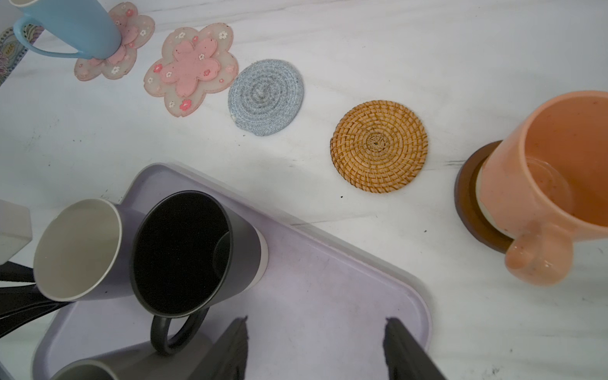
Measured from the camera, the point at (503, 94) is 28 cm away.
The depth of the point at (453, 230) is 26 cm.
From the viewpoint of this photo, the point at (268, 300) is 28 cm away.
